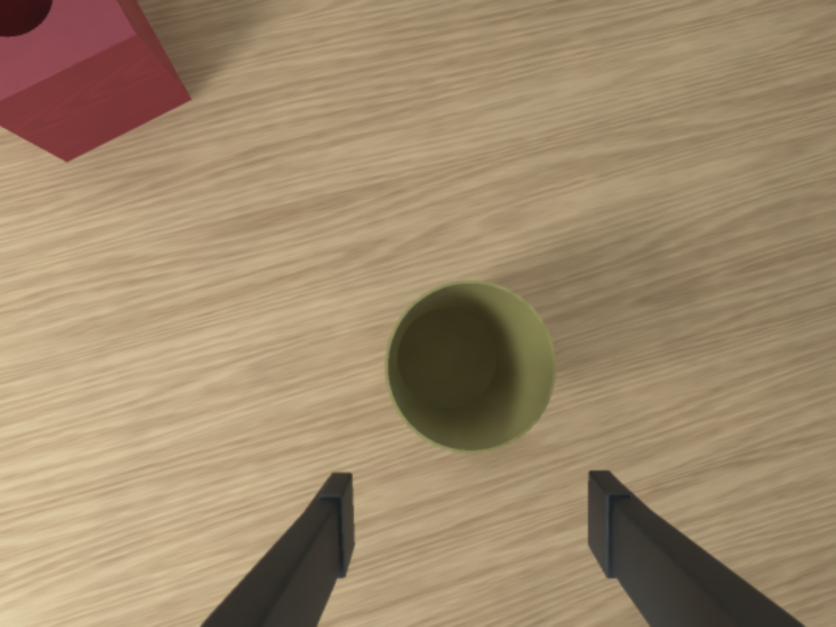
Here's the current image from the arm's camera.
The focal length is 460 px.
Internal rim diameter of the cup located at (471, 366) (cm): 7.5
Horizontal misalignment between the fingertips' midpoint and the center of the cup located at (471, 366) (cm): 4.4
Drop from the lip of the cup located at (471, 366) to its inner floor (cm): 9.1
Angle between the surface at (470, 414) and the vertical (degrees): 4
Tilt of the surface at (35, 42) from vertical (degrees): 90
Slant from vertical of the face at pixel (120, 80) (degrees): 0
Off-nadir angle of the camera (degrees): 4
